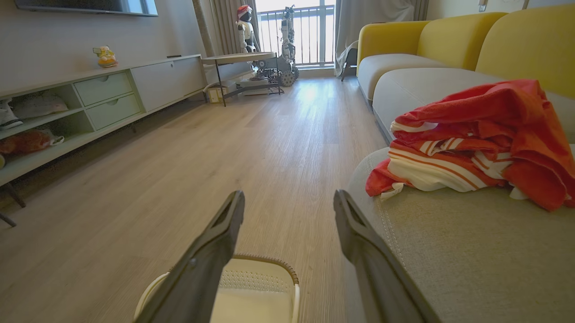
Prompt: Find the depth of the spot at pixel column 39, row 254. Report lengths in centimetres.
Response: 74.2 centimetres.

Prompt: Find the depth of the spot at pixel column 243, row 101. Report lengths in centimetres.
Response: 259.6 centimetres.

Prompt: Find the depth of the spot at pixel column 335, row 177. Report lengths in centimetres.
Response: 101.8 centimetres.

